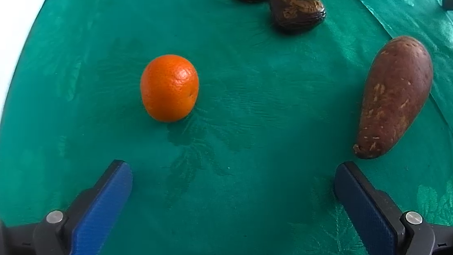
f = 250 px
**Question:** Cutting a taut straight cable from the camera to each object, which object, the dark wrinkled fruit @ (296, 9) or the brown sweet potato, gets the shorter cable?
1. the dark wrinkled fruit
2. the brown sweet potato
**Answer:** 2

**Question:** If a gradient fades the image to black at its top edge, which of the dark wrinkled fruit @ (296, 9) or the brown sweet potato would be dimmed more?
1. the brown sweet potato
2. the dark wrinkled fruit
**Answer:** 2

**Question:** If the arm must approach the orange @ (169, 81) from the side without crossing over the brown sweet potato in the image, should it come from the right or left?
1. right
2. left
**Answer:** 2

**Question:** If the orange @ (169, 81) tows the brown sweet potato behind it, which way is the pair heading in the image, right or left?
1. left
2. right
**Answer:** 1

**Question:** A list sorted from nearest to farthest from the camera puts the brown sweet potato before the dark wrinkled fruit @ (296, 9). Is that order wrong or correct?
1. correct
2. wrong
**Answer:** 1

